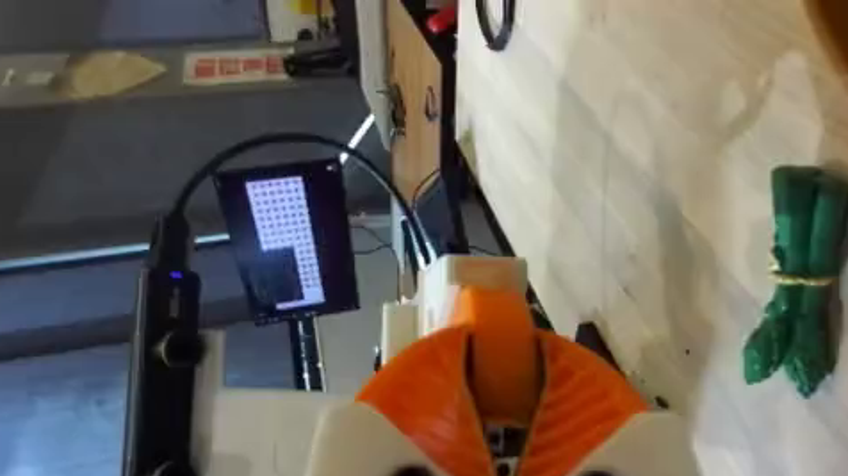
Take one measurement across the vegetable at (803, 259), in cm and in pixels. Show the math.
Physical size ≈ 9.1 cm
Opposite edges: (785, 375), (819, 166)
Apparent size = √((819 − 785)² + (375 − 166)²) = 212 px
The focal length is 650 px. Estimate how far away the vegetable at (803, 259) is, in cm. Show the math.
Distance = focal length × physical size ÷ apparent size = 650 × 9.1 ÷ 212 = 27.9 cm
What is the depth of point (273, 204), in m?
1.74
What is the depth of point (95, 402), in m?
2.24
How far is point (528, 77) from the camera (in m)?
0.58
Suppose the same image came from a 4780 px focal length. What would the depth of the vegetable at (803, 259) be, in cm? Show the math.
Distance = focal length × physical size ÷ apparent size = 4780 × 9.1 ÷ 212 = 205.2 cm
